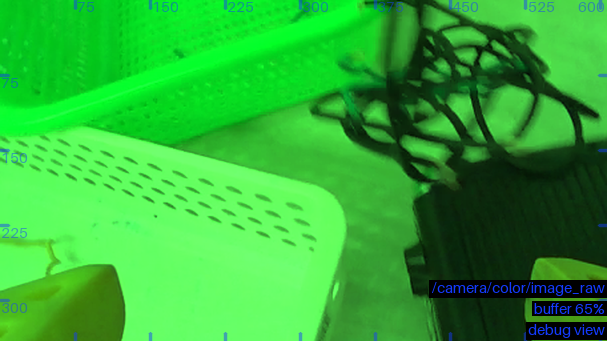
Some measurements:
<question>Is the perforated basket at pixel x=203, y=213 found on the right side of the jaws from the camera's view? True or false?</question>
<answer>False.</answer>
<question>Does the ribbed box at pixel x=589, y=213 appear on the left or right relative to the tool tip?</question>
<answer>Right.</answer>
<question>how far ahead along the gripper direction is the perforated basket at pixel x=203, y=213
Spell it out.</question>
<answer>Fifteen centimetres.</answer>
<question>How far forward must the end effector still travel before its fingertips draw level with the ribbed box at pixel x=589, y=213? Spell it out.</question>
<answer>Nine centimetres.</answer>
